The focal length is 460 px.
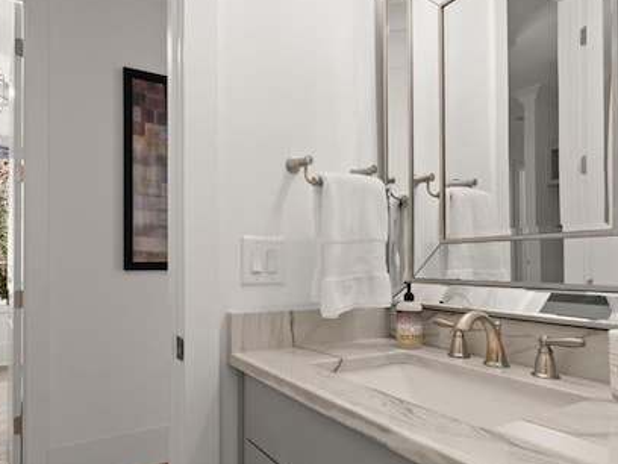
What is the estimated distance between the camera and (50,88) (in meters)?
2.09

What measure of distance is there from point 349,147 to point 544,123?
1.69 ft

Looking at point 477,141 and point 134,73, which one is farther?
point 134,73

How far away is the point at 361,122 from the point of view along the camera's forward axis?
1.47m

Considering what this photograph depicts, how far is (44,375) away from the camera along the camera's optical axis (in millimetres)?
1975

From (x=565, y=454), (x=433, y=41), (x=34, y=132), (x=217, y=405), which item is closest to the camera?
(x=565, y=454)

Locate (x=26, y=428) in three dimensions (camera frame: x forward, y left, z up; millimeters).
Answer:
(1920, 1274, -884)

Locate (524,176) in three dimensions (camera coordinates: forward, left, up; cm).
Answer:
(117, -51, 13)

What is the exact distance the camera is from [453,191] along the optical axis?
4.44ft

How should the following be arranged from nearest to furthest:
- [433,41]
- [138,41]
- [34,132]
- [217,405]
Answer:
[217,405]
[433,41]
[34,132]
[138,41]

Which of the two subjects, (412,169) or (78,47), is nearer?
(412,169)

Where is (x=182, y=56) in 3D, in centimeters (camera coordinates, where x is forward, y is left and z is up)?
(115, 32, 43)

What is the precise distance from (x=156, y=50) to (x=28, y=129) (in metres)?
0.80

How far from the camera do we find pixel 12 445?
2007 millimetres

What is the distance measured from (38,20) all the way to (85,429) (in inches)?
75.9

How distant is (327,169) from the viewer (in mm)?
1381

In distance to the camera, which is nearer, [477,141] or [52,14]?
[477,141]

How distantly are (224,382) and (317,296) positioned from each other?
1.08ft

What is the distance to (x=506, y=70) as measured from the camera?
1.24m

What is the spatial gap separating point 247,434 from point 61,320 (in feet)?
4.60

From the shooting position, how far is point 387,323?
4.73 ft

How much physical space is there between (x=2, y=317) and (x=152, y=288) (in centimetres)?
327

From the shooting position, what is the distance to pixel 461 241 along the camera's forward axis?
1.31 m
